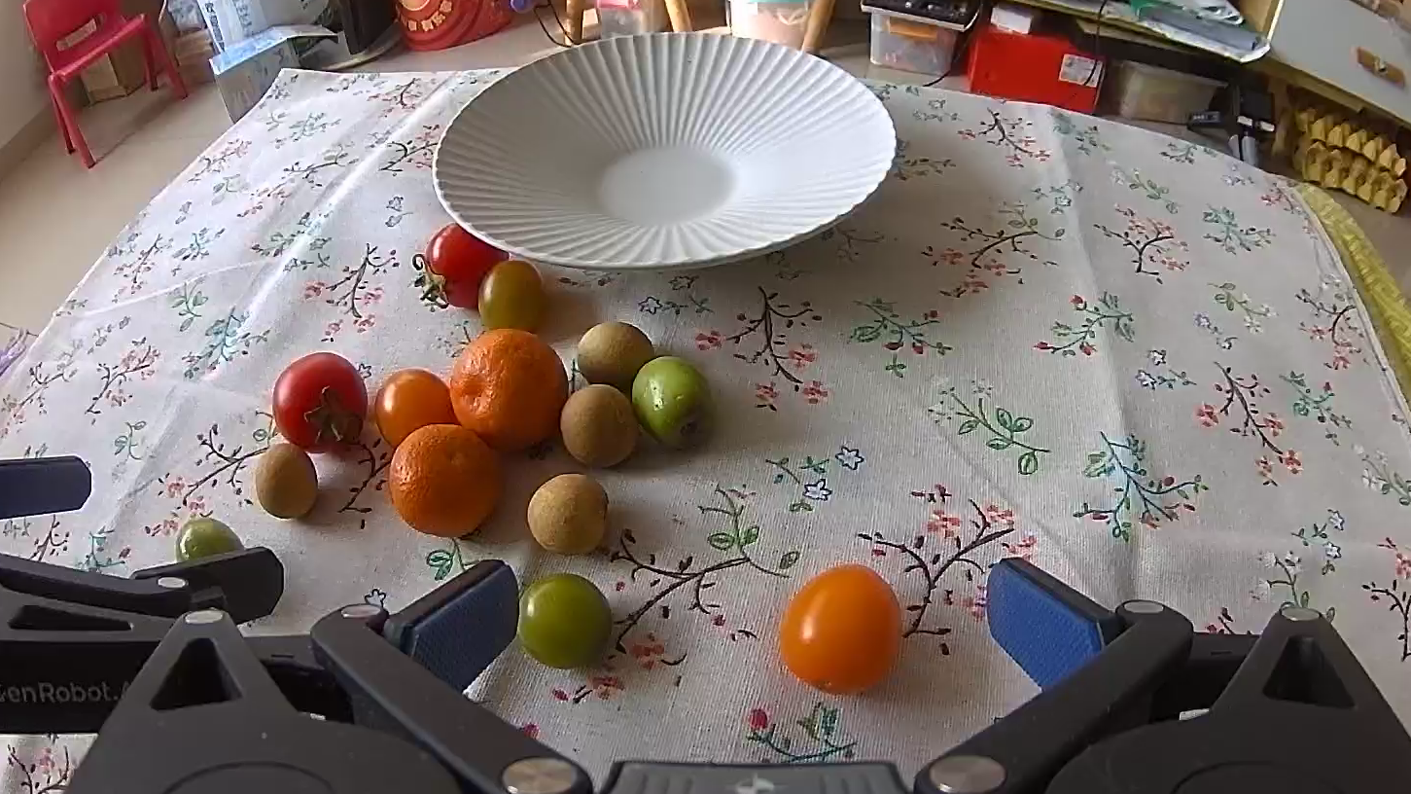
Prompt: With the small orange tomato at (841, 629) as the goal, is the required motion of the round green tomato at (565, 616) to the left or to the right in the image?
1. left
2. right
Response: 2.

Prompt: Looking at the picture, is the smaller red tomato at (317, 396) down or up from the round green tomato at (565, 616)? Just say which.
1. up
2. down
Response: 1.

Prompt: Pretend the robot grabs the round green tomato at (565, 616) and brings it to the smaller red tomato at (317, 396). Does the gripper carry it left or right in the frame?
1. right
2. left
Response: 2.

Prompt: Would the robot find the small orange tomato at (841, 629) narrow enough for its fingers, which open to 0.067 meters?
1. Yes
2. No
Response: 1.

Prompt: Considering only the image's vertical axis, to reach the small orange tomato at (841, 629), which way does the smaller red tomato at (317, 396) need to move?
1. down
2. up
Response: 1.

